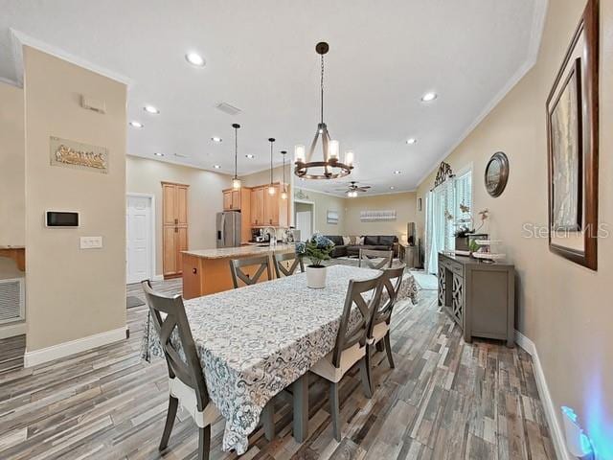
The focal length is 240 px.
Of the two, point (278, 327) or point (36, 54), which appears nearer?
point (278, 327)

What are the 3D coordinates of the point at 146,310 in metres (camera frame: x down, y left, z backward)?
(1.29, 2.58, -3.81)

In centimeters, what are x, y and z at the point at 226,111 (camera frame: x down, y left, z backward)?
(-166, 112, -333)

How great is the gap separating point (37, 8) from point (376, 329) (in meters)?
3.76

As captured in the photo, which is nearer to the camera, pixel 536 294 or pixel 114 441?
pixel 114 441

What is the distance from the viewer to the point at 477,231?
352 centimetres

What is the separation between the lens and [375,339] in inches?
78.0

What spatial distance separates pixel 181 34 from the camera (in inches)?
79.9

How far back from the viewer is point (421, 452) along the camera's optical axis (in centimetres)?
139

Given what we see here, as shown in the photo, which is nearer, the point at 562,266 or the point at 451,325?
the point at 562,266

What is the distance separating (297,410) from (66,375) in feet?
7.22

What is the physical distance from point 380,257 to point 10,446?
346 cm

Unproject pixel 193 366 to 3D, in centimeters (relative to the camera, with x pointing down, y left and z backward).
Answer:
(63, 52, -109)

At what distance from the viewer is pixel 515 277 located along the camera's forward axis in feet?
8.57

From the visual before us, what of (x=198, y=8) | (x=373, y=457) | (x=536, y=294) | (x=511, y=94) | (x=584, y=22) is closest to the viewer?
(x=584, y=22)

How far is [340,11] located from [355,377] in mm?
2984

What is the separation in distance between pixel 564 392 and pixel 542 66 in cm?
248

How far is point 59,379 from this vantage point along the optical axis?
6.78ft

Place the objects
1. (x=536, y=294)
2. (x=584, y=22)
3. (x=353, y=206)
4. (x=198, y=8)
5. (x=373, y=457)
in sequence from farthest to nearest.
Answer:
1. (x=353, y=206)
2. (x=536, y=294)
3. (x=198, y=8)
4. (x=373, y=457)
5. (x=584, y=22)

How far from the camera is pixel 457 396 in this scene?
186 cm

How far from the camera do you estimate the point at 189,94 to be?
2938 mm

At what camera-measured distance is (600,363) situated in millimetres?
970

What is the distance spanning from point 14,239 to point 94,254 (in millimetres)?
1183
